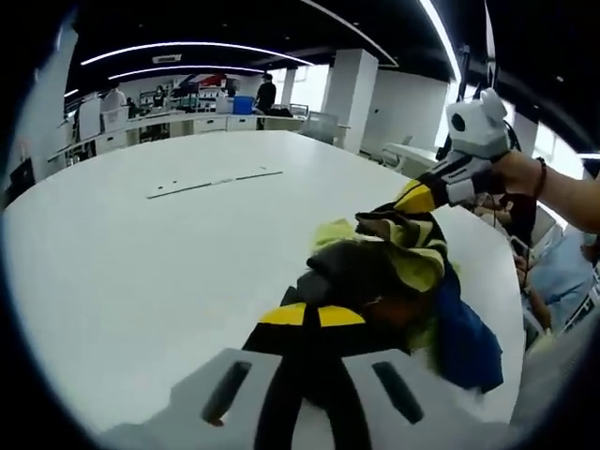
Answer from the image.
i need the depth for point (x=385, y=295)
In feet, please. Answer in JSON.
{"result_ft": 0.4}
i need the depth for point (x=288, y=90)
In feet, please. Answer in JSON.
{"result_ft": 17.6}
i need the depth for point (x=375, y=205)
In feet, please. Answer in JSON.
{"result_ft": 1.2}
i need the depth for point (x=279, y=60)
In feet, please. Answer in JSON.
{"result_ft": 15.8}
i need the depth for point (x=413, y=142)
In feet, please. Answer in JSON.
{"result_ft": 13.0}
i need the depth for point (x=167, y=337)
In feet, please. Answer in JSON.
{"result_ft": 0.3}
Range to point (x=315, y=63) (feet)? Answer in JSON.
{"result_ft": 14.4}
